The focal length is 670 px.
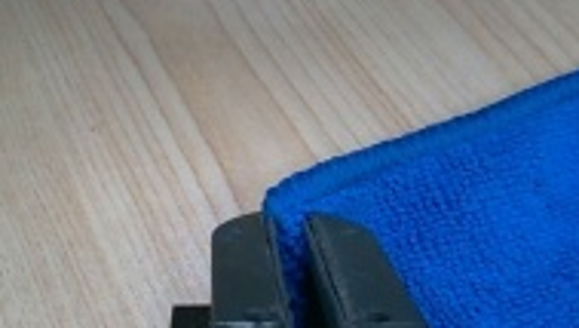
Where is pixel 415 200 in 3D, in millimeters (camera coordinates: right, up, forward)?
(22, -7, 122)

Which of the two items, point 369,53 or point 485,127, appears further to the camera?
point 369,53

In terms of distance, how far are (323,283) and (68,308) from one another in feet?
0.19

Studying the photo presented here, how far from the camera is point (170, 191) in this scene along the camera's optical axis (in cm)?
13.6

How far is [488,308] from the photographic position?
10.8cm

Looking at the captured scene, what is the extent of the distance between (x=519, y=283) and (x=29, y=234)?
0.09 m

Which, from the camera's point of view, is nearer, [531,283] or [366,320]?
[366,320]

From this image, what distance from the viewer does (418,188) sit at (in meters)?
0.12

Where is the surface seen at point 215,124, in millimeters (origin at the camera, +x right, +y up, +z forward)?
(-16, 8, 146)

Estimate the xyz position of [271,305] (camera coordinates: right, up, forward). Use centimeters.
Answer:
(-0.2, -1.7, 7.9)

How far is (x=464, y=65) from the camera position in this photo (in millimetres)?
158

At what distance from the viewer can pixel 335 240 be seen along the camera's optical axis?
0.10 metres

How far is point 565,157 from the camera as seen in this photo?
12.3 cm

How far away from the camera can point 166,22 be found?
0.530ft

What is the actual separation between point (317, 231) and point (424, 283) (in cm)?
2.4

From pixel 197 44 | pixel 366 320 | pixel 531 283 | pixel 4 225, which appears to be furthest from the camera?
pixel 197 44

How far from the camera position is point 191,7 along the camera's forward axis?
164mm

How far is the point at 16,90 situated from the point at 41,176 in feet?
0.08

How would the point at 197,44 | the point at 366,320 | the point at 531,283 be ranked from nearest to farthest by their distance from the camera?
the point at 366,320, the point at 531,283, the point at 197,44

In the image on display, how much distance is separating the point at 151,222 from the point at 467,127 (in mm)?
65

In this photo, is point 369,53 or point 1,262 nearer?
point 1,262

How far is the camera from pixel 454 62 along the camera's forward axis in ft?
0.52
